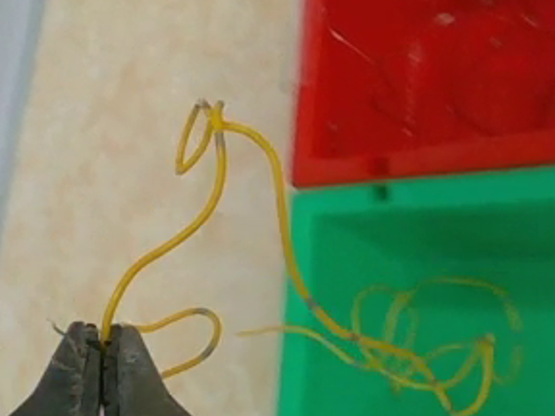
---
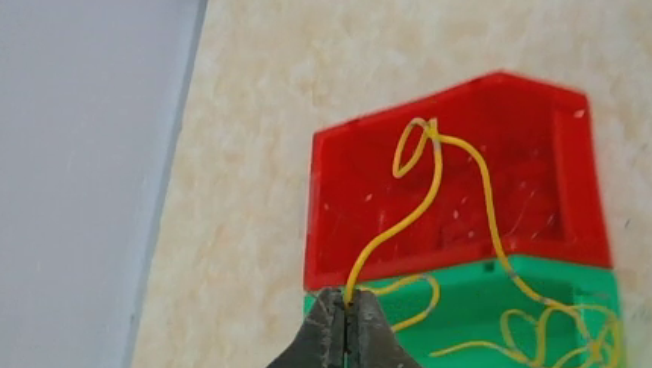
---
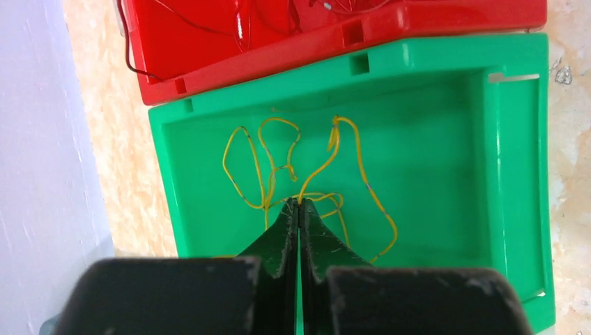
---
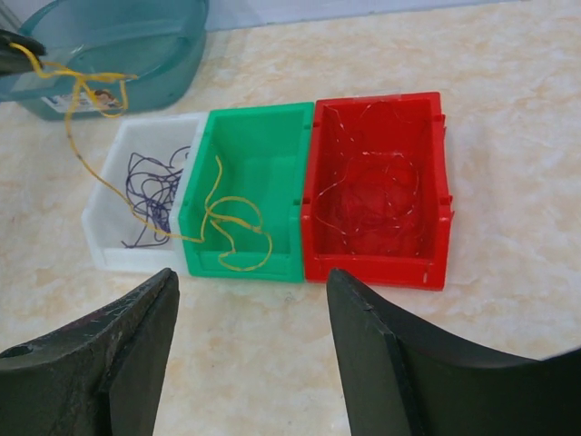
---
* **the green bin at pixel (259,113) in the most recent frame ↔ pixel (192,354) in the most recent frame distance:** 0.260 metres
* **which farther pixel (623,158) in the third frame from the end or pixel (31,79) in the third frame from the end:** pixel (31,79) in the third frame from the end
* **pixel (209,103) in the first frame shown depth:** 0.439 metres
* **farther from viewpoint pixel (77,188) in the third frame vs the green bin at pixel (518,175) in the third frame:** pixel (77,188) in the third frame
